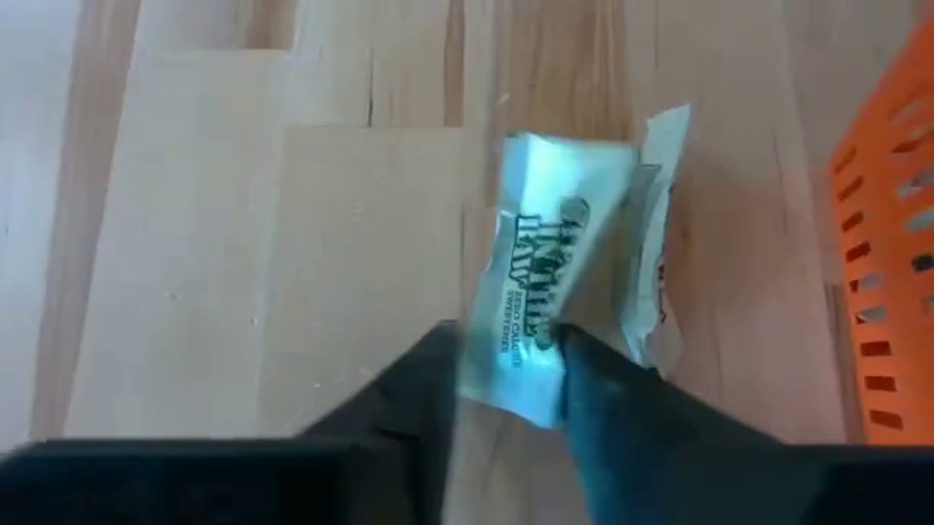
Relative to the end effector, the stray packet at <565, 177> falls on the right.
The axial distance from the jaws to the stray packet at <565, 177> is 0.6 inches.
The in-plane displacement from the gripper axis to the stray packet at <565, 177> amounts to 0.5 inches to the right and 1.5 inches up.
